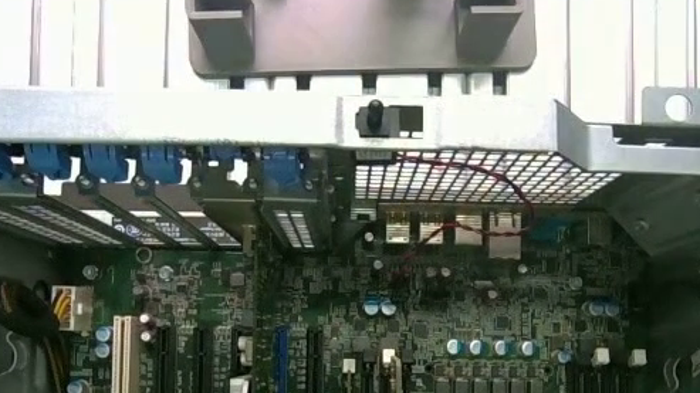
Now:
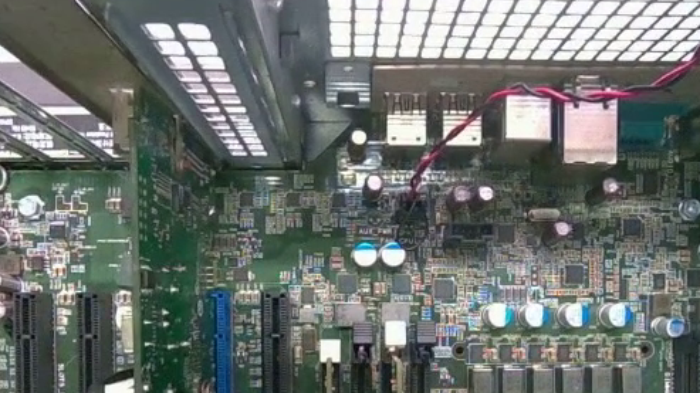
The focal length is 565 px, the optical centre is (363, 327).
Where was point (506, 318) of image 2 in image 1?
[458, 348]
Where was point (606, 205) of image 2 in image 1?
[523, 279]
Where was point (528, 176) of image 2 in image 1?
[474, 260]
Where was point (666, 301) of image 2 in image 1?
[560, 340]
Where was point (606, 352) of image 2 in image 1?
[523, 371]
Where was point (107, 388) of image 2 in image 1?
[231, 380]
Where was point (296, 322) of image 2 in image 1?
[327, 348]
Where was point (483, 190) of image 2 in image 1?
[444, 270]
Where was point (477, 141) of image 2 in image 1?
[440, 241]
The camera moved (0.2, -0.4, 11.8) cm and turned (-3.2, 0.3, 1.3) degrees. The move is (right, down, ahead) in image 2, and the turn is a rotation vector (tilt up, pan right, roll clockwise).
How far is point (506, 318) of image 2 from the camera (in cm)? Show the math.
Match in image 1: (458, 348)
Lens distortion: small
Corrected for the turn = (458, 348) rotated by (3.2, -0.3, -1.3) degrees = (455, 314)
Parallax in x = 455 - 506 = -51 px
Pixels from centre = 455 - 363 = 92 px
Depth = (focal length * move right - pixels from centre * move ahead) / parallax = (565 * 0.2 - 92 * 11.8) / (-51) = (113 - 1085.6) / (-51) = -972.6 / (-51) = 19.1 cm
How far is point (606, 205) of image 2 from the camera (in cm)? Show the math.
Match in image 1: (523, 279)
Lens distortion: small
Corrected for the turn = (523, 279) rotated by (3.2, -0.3, -1.3) degrees = (519, 244)
Parallax in x = 519 - 606 = -87 px
Pixels from centre = 519 - 363 = 156 px
Depth = (focal length * move right - pixels from centre * move ahead) / parallax = (565 * 0.2 - 156 * 11.8) / (-87) = (113 - 1840.8) / (-87) = -1727.8 / (-87) = 19.9 cm
